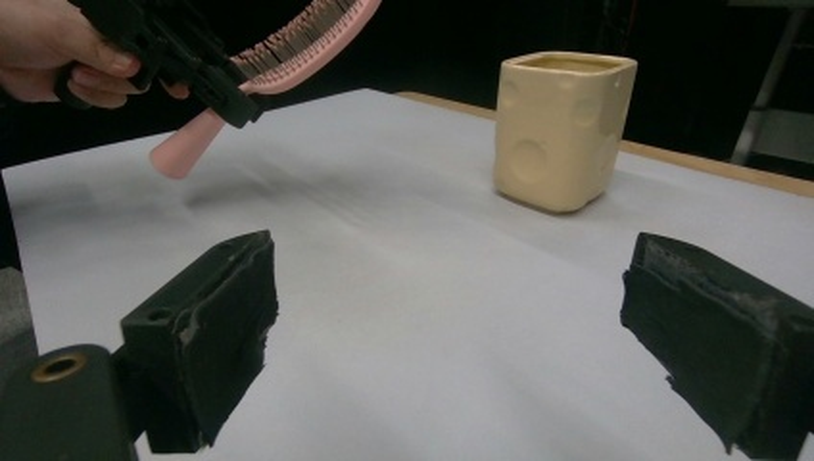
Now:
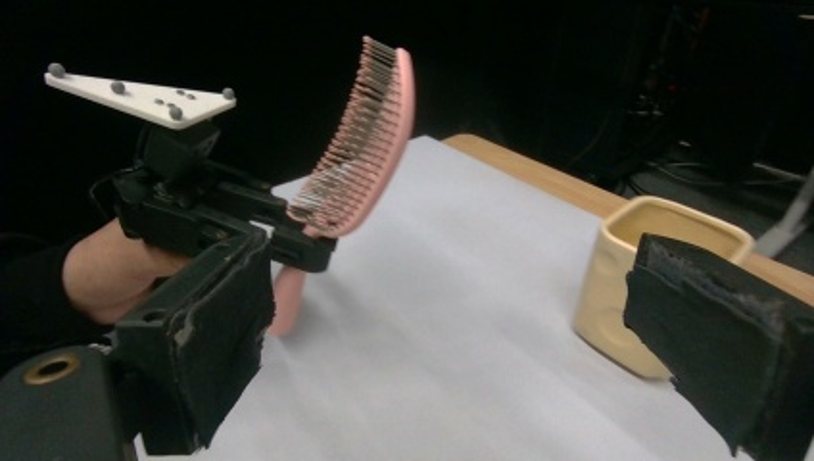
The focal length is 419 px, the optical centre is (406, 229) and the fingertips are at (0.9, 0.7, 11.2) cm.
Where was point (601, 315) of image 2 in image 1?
[515, 154]
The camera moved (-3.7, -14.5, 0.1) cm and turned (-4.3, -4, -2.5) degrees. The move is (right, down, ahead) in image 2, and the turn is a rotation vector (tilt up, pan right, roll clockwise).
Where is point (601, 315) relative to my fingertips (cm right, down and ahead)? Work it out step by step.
In image 1: (515, 154)
Lens distortion: small
With the camera's turn undone = (515, 154) rotated by (4.3, 4, 2.5) degrees = (553, 125)
Disparity in y = 125 - 315 = -190 px
Pixels from centre = 125 - 229 = -104 px
Depth = (focal length * move down - pixels from centre * move ahead) / disparity = (419 * (-14.5) - (-104) * 0.1) / (-190) = (-6075.5 - (-10.4)) / (-190) = -6065.1 / (-190) = 31.9 cm
Right of the camera ≈ 15.0 cm
Down from the camera ≈ 6.6 cm
Offset = (right, down, depth) - fingertips = (15.0, 6.6, 31.9) - (0.9, 0.7, 11.2) = (14.1, 5.9, 20.7) cm
Between the fingers? no
